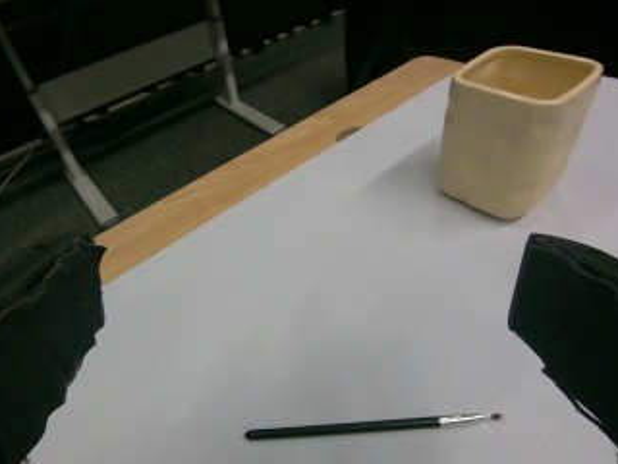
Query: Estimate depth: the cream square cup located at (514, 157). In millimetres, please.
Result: 308
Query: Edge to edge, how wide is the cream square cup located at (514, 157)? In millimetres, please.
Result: 102
